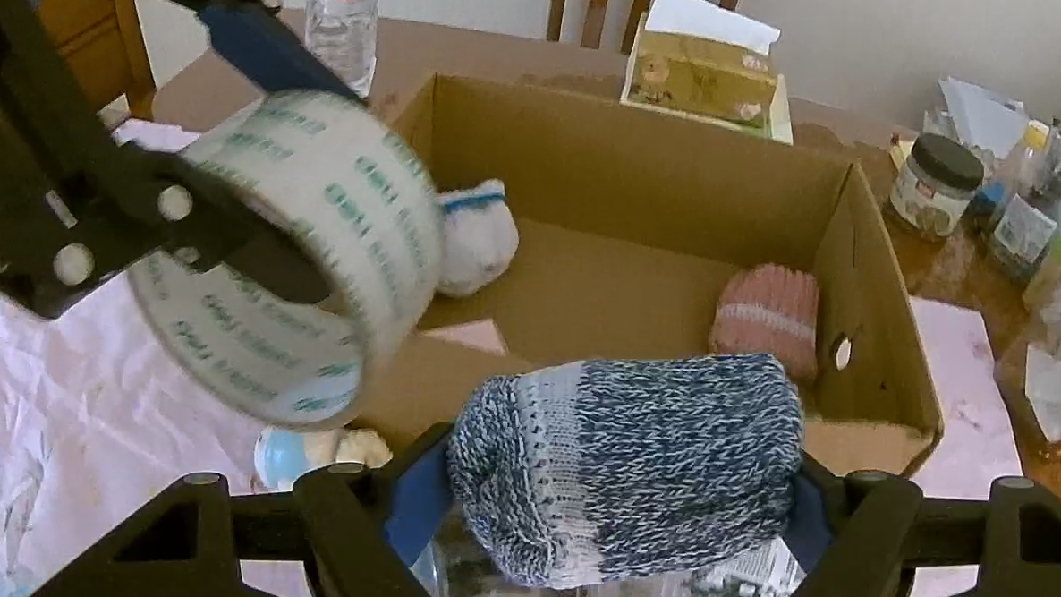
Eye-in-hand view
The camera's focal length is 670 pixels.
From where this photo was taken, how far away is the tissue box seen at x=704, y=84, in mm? About 578 millimetres.
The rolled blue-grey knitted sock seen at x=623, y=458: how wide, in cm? About 4.3 centimetres.
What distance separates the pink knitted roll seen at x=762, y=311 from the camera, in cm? About 39.9 centimetres.
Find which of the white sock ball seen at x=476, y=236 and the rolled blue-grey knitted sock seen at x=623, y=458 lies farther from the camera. The white sock ball.
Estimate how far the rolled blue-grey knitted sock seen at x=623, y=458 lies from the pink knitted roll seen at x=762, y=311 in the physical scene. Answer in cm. About 29.7 centimetres.
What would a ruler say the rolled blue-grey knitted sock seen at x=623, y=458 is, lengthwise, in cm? About 6.6 centimetres.
